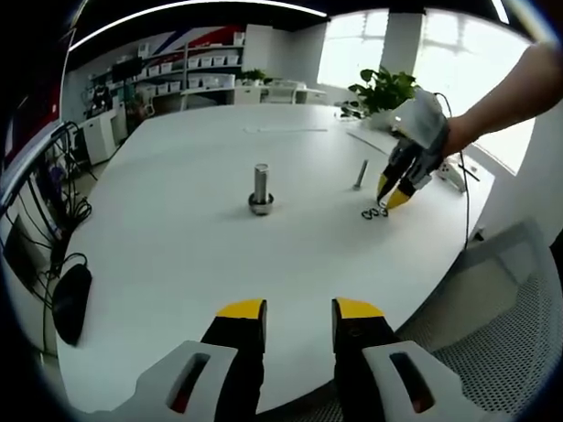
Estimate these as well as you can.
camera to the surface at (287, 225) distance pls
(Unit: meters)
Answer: 0.260 meters
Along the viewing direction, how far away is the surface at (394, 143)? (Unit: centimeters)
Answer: 68.7 centimeters
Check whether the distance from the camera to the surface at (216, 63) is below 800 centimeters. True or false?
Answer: True
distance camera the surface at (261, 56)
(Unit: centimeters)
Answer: 381.3 centimeters
